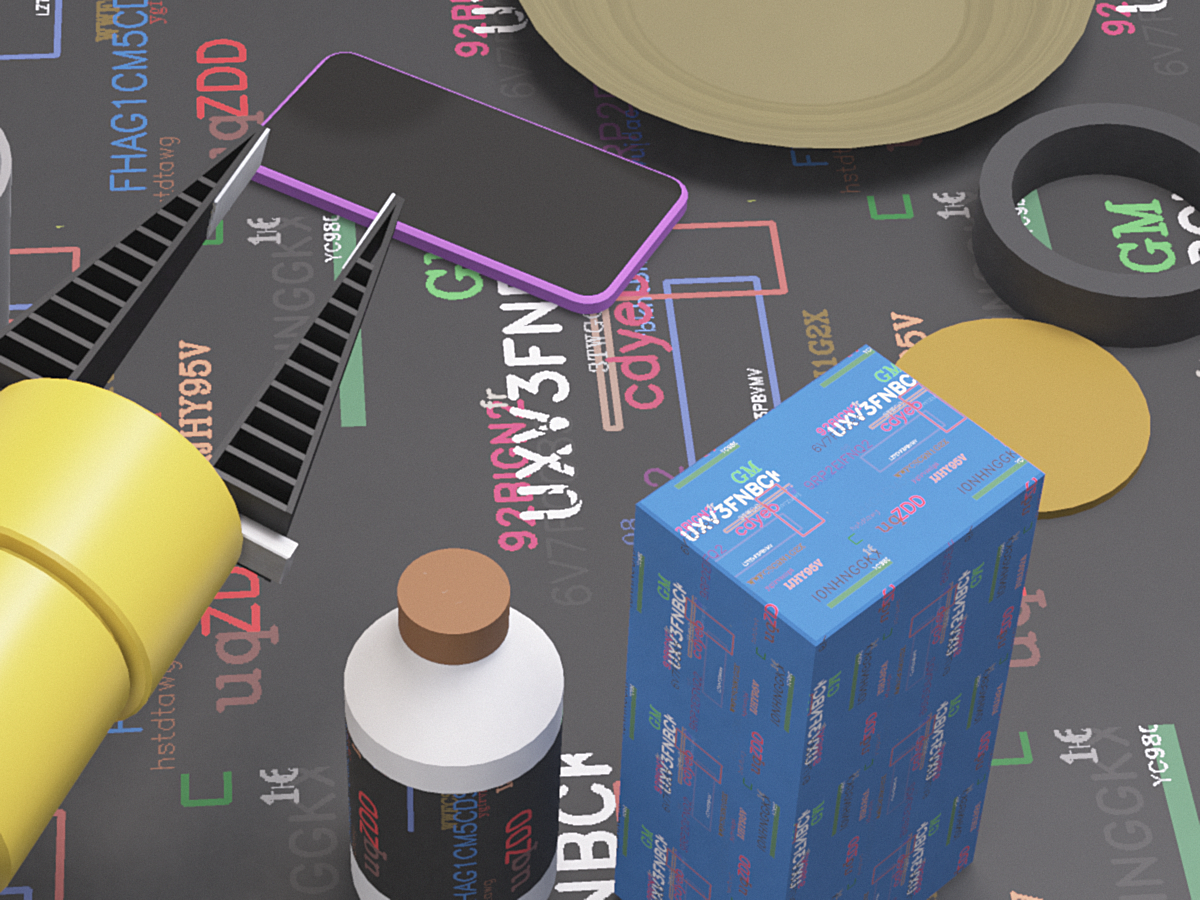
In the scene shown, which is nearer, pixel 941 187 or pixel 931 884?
pixel 931 884

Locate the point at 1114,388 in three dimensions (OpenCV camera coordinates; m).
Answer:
(0.171, -0.020, 1.122)

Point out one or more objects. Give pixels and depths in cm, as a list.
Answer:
- box (822, 649): 83.2 cm
- bottle (454, 741): 90.4 cm

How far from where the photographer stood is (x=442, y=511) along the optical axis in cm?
108.1

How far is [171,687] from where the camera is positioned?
1.029 meters

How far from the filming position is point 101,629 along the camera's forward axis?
83.8cm

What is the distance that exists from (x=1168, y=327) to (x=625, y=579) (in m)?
0.213

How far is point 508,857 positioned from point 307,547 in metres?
0.165

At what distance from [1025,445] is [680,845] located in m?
0.233

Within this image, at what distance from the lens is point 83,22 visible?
1240 millimetres

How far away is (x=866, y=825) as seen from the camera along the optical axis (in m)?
0.917

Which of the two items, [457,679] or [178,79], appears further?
[178,79]

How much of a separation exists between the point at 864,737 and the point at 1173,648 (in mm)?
202

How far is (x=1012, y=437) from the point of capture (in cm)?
110.6

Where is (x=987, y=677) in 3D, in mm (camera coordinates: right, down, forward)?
(105, 62, 920)

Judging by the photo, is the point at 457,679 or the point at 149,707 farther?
the point at 149,707

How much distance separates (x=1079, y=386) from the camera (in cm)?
112.3

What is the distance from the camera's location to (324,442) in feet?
3.610
